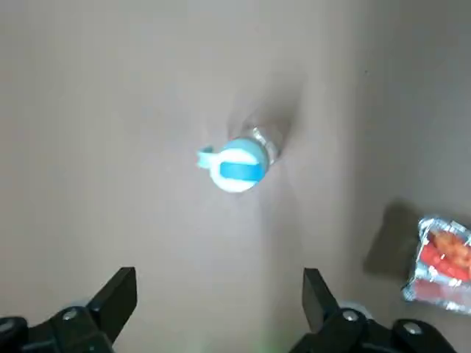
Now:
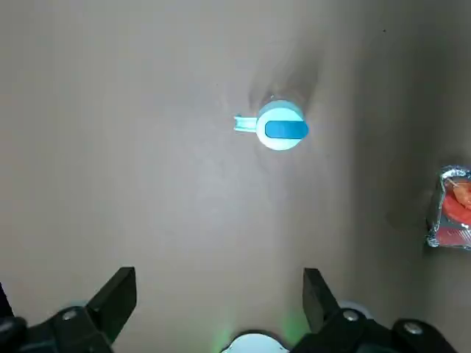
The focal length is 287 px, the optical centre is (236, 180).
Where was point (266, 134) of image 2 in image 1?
[221, 174]
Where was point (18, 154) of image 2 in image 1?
[3, 164]
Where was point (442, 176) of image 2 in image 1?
[421, 225]
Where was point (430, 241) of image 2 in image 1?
[406, 293]
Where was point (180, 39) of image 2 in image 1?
[163, 67]
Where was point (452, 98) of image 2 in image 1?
[434, 145]
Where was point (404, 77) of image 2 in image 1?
[385, 120]
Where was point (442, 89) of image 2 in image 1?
[424, 135]
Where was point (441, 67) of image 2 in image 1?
[423, 113]
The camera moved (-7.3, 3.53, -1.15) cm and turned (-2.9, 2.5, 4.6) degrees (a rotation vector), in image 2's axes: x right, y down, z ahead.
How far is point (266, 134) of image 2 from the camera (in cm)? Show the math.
Same point in image 1: (221, 174)
Lens distortion: small
Without the rotation = (221, 174) rotated by (2.9, -2.5, -4.6) degrees = (207, 161)
Parallax in x = 207 − 266 = -59 px
Pixels from centre = 207 − 236 = -29 px
Depth = (focal length × move right − pixels from centre × move ahead) / parallax = (287 × (-7.3) − (-29) × (-1.15)) / (-59) = (-2095.1 − 33.35) / (-59) = -2128.45 / (-59) = 36.1 cm
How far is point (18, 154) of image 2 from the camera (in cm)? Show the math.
Same point in image 1: (3, 164)
Lens distortion: small
Without the rotation = (3, 164) rotated by (2.9, -2.5, -4.6) degrees = (-20, 169)
Parallax in x = -20 − 18 = -38 px
Pixels from centre = -20 − 236 = -256 px
Depth = (focal length × move right − pixels from centre × move ahead) / parallax = (287 × (-7.3) − (-256) × (-1.15)) / (-38) = (-2095.1 − 294.4) / (-38) = -2389.5 / (-38) = 62.9 cm
